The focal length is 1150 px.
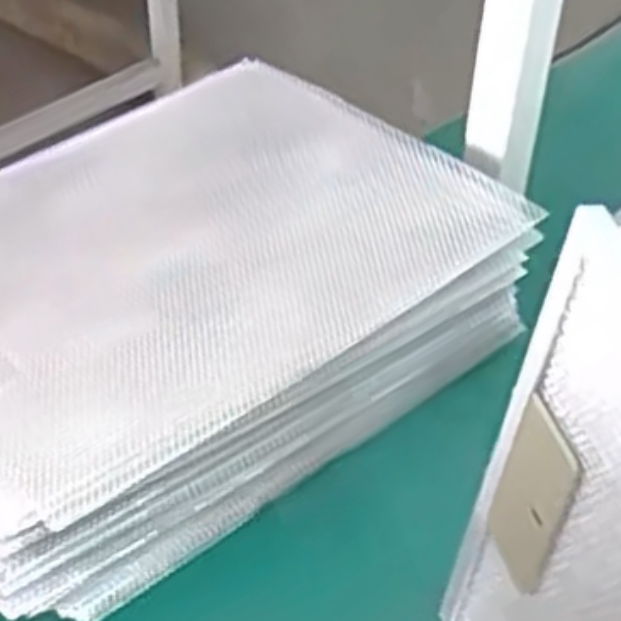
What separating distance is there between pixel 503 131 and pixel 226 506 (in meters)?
0.29

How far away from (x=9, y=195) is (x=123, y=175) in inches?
2.78

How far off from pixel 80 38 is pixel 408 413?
5.890 feet

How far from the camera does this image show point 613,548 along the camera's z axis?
512 millimetres

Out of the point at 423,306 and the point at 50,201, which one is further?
the point at 50,201

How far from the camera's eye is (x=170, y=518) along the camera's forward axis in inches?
22.44

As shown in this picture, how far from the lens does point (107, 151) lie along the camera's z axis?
0.69 metres

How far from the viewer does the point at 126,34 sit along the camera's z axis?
225.2 cm

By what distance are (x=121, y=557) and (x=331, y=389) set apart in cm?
13.6

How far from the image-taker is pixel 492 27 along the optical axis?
2.240 feet

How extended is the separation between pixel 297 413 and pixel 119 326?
10.2 cm

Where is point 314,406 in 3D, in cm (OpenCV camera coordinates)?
(0.1, 4.9, 59.7)

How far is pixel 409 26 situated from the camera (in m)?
2.60

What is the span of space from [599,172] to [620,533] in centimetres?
53.6

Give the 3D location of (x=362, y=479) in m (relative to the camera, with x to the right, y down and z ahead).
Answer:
(0.028, 0.096, 0.660)

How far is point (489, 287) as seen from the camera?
630 millimetres

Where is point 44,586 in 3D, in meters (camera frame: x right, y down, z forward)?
(-0.126, 0.131, 0.533)

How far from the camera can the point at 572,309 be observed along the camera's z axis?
440 millimetres

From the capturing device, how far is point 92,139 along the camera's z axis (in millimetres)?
701
